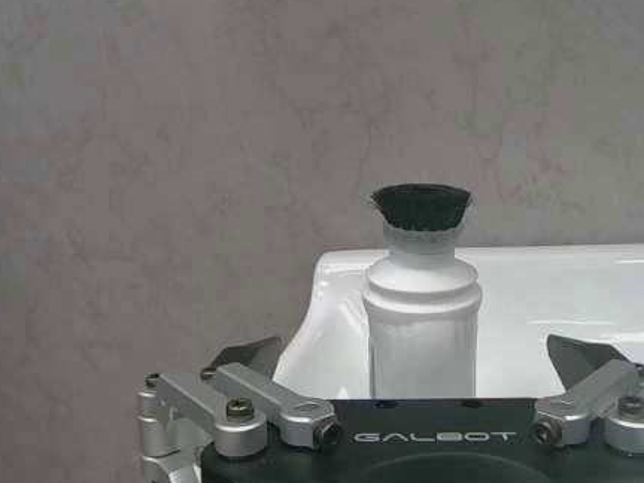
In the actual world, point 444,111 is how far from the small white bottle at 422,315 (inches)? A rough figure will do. 8 in.
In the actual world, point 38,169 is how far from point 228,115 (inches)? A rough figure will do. 6 in.
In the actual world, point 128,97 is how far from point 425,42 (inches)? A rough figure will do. 8 in.
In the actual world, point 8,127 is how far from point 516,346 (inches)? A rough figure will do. 15 in.
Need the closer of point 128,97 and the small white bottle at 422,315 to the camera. The small white bottle at 422,315.
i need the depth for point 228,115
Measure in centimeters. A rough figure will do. 39 cm.
